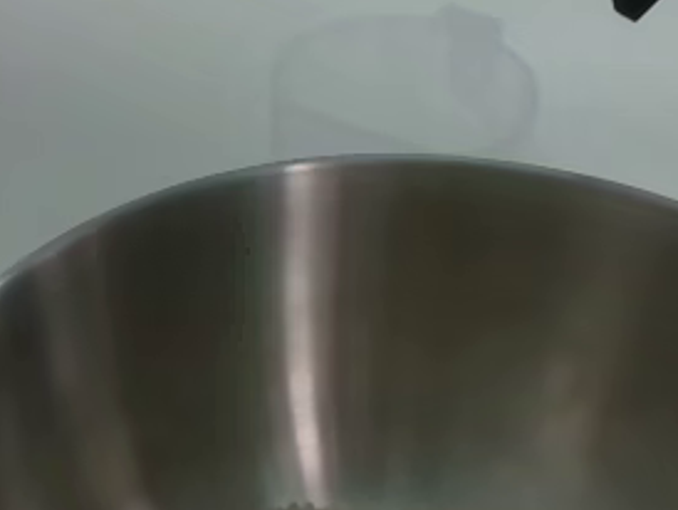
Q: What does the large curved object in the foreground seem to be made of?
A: It seems to be made of shiny metal, probably stainless steel.
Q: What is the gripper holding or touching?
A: Nothing that can be seen
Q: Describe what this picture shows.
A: A close view of the inside wall and rim of a large shiny metal vessel, with a pale surface and a faint, see-through rounded shape behind it and a bit of something black in the top right corner.
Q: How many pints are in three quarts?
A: There are six pints in three quarts.
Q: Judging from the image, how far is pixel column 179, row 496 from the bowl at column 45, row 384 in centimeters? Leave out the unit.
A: 5.3
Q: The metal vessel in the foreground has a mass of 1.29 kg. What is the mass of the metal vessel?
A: The metal vessel has a mass of 1.29 kg.
